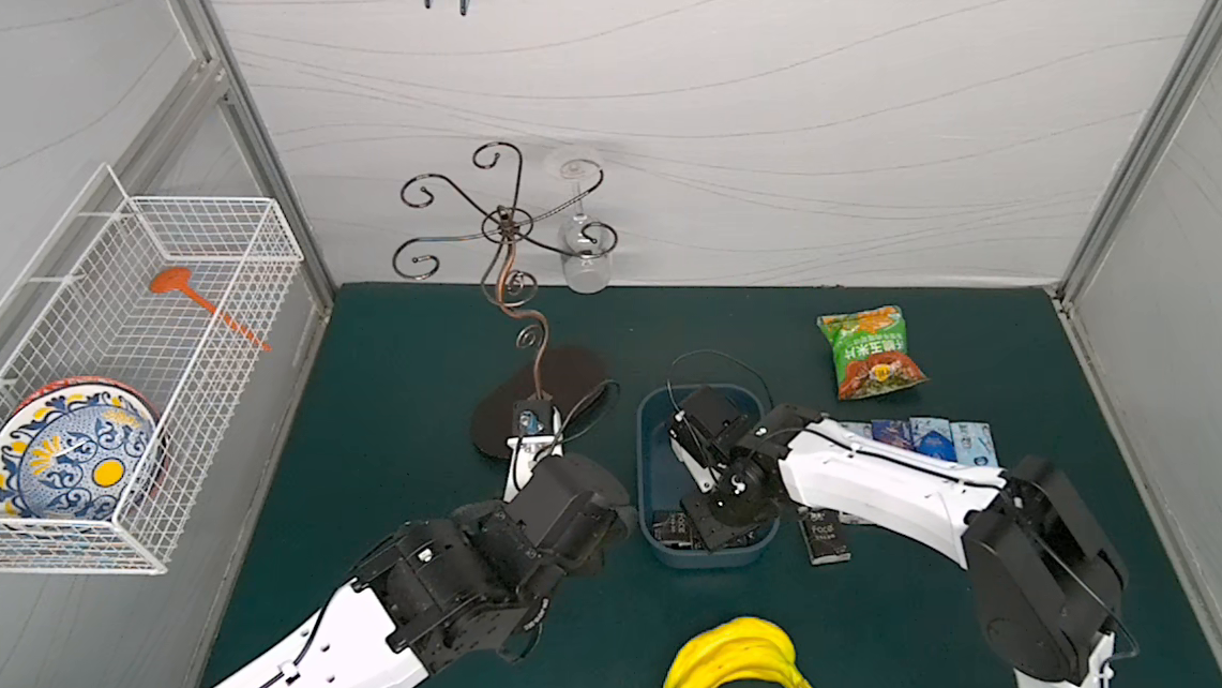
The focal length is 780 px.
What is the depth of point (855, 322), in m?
1.14
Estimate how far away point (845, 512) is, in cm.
63.4
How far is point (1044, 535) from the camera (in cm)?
56.4
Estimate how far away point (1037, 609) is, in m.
0.50
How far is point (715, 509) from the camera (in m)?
0.80
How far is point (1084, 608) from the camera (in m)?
0.52
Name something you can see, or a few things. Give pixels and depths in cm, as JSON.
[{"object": "black Face tissue pack", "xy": [825, 543], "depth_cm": 94.4}, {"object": "teal plastic storage box", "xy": [663, 480], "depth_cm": 101.2}, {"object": "white blue tissue pack", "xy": [974, 442], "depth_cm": 102.6}, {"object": "yellow banana bunch", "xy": [756, 649], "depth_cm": 82.2}, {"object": "green snack bag", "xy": [871, 353], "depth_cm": 109.7}]
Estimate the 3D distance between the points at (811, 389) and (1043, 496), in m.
0.58
